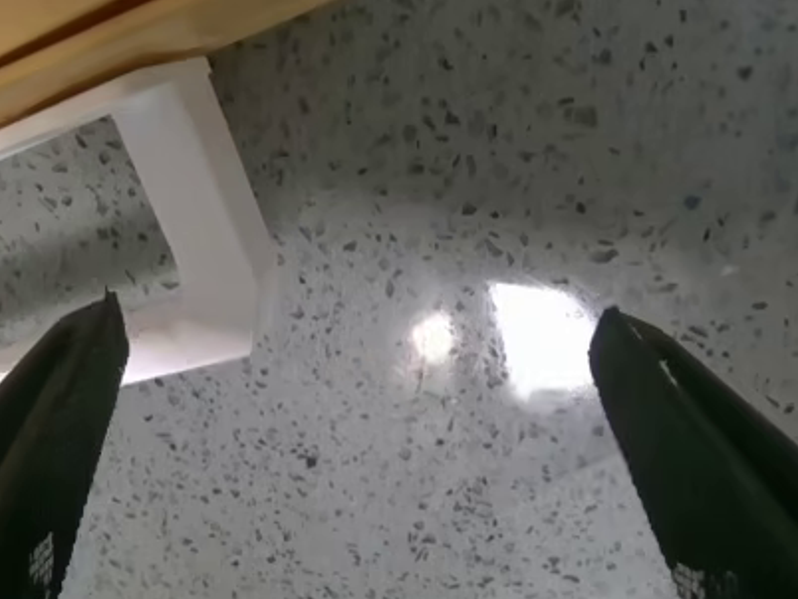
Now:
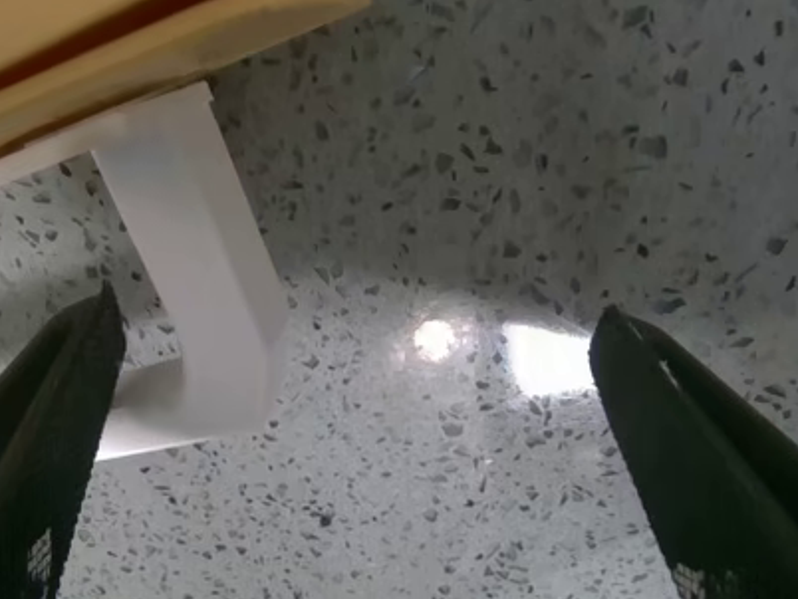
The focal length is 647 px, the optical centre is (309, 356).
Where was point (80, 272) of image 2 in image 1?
[92, 234]
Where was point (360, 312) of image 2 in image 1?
[339, 266]
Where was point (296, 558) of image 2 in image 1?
[285, 499]
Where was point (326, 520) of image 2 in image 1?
[311, 462]
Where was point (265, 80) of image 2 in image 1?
[254, 63]
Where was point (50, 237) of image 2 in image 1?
[66, 202]
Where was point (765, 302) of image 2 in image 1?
[685, 252]
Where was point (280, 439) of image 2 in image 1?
[270, 386]
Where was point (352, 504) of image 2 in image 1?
[334, 446]
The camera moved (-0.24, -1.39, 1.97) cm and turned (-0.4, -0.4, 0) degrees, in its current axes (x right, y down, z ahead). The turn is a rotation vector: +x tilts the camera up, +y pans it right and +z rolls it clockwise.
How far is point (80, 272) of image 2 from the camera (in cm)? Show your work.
Match in image 1: (92, 234)
Lens distortion: small
With the camera's turn undone = (92, 234) rotated by (0.4, 0.4, 0) degrees = (97, 230)
Parallax in y = 230 - 272 = -42 px
Pixels from centre = 230 - 356 = -126 px
Depth = (focal length * move down - pixels from centre * move ahead) / parallax = (647 * (-1.39) - (-126) * 1.97) / (-42) = (-899.33 - (-248.22)) / (-42) = -651.11 / (-42) = 15.5 cm
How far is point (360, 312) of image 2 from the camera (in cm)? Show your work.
Match in image 1: (339, 266)
Lens distortion: small
With the camera's turn undone = (339, 266) rotated by (0.4, 0.4, 0) degrees = (344, 261)
Parallax in y = 261 - 312 = -51 px
Pixels from centre = 261 - 356 = -95 px
Depth = (focal length * move down - pixels from centre * move ahead) / parallax = (647 * (-1.39) - (-95) * 1.97) / (-51) = (-899.33 - (-187.15)) / (-51) = -712.18 / (-51) = 14.0 cm
